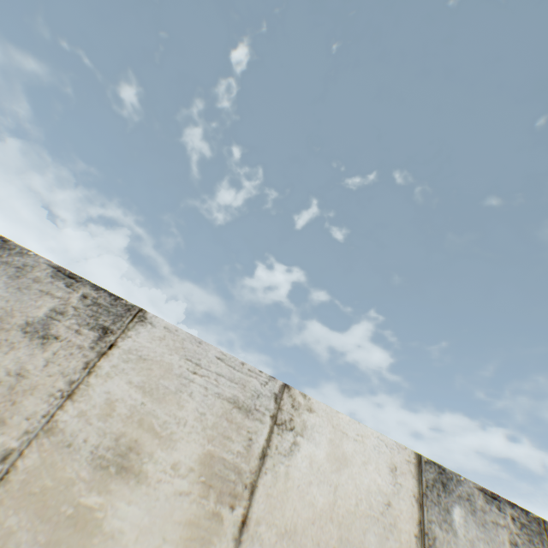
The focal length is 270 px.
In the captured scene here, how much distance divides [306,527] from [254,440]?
1.81 feet

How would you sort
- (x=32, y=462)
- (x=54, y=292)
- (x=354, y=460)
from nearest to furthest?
(x=32, y=462)
(x=54, y=292)
(x=354, y=460)

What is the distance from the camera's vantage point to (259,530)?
1.55m

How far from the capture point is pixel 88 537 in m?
1.29

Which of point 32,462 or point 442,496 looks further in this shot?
point 442,496

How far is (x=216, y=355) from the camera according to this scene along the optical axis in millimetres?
2006

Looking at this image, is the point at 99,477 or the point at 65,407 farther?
the point at 65,407

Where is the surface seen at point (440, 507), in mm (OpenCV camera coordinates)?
(1226, 1718, 2018)

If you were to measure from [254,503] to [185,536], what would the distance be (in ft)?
1.30

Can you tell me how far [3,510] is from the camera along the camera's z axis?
1.24 meters

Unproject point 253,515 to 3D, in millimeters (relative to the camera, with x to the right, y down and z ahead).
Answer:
(-120, 1389, 1573)

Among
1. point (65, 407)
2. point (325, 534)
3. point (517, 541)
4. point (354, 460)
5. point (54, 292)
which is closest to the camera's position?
point (65, 407)

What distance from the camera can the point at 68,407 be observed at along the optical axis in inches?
60.1

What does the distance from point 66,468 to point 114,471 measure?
22 cm

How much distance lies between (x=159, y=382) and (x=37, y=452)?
0.63 m

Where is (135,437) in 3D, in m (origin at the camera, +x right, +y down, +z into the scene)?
(-0.79, 0.94, 1.57)

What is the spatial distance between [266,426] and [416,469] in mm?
1261

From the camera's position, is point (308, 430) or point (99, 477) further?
point (308, 430)

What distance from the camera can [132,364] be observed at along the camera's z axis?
177 centimetres

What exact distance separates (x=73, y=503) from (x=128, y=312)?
3.39 ft

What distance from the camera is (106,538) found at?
1.31 m

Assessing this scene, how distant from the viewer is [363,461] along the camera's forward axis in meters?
1.99

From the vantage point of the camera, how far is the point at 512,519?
2.19 m
